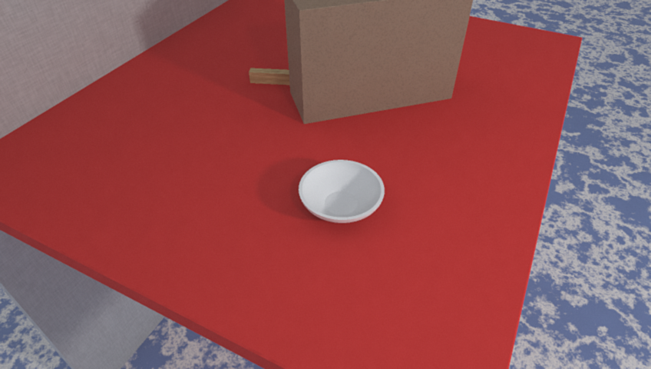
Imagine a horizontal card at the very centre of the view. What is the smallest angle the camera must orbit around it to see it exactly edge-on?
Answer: Around 44°
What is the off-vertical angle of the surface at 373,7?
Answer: Around 0°
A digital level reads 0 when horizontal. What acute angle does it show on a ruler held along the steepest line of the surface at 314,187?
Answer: Around 39°
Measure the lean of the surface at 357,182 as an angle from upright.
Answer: Around 54°
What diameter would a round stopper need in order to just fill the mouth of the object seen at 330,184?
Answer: Around 9.8 cm
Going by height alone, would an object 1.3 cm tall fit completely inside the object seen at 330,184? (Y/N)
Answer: Y
